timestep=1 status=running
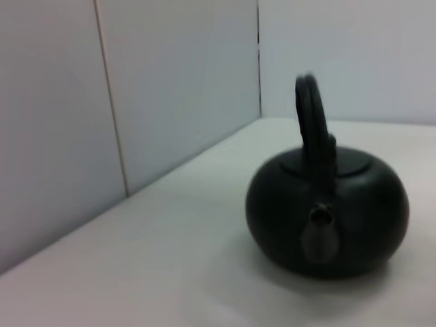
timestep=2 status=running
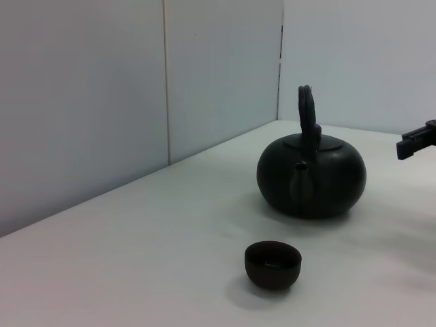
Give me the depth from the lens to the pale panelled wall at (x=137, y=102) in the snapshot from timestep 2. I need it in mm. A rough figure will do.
613
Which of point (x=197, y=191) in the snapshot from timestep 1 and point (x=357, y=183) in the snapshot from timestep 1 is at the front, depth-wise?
point (x=357, y=183) in the snapshot from timestep 1
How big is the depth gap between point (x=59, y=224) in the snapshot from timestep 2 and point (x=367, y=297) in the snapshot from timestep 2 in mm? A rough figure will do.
134
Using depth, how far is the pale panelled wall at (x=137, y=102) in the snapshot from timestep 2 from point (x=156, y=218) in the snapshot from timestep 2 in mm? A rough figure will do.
192
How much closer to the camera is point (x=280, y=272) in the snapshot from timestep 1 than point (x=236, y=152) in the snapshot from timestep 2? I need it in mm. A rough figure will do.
416
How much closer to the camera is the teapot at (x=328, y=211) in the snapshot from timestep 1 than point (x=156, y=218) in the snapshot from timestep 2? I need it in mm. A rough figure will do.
245
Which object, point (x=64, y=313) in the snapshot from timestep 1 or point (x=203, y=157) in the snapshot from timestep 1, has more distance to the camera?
point (x=203, y=157) in the snapshot from timestep 1
